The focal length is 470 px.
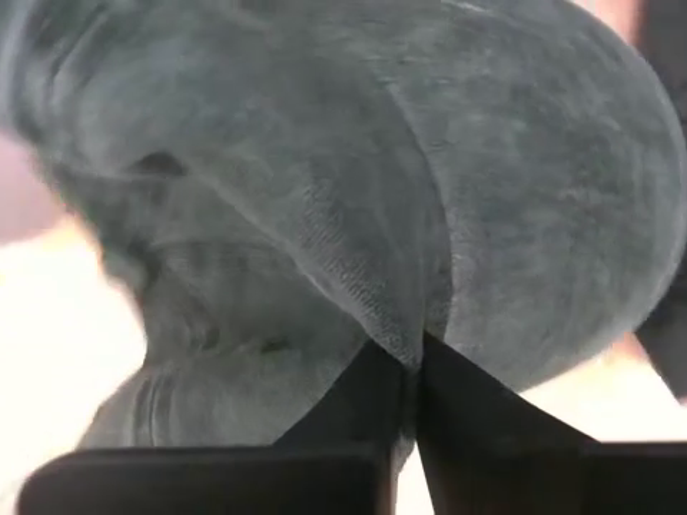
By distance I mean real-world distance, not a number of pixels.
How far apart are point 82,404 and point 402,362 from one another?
0.188 metres

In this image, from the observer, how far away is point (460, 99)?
0.405 ft

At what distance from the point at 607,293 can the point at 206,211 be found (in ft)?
0.388

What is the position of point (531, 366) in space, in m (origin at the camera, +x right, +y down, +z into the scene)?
(0.051, 0.030, 0.124)

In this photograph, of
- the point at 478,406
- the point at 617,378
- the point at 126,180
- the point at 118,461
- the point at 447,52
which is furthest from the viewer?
the point at 617,378

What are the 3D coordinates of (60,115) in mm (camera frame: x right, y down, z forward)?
(-85, -43, 141)

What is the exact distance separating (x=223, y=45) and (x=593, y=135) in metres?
0.101

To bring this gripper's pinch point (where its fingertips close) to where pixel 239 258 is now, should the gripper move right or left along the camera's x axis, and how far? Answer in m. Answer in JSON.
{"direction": "left", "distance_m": 0.045}

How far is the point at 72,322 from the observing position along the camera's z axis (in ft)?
0.683

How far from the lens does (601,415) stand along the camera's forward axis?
0.191 m

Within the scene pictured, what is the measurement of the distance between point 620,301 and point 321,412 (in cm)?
9.6

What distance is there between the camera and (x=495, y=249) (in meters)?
0.120

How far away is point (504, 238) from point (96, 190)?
131 mm

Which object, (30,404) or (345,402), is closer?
(345,402)

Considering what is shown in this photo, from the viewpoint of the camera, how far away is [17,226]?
198 mm

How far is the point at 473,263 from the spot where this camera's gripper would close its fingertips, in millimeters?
30

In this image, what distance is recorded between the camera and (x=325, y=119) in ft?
0.382

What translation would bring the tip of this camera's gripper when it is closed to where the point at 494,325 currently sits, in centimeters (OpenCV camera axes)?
(2.7, -0.2, 1.2)

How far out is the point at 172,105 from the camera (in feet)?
0.417

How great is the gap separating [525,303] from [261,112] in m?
0.085

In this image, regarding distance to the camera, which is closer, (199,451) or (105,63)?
(199,451)

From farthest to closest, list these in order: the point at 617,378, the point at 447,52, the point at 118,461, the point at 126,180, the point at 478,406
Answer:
the point at 617,378
the point at 126,180
the point at 447,52
the point at 478,406
the point at 118,461

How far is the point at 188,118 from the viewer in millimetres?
125

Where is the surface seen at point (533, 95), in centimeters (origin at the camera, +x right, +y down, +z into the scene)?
(5.0, -4.3, 12.1)

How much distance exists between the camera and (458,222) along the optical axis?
12.0cm

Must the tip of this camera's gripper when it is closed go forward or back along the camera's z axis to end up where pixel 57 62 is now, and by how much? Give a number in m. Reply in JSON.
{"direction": "forward", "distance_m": 0.028}

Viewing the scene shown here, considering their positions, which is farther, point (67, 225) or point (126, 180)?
point (67, 225)
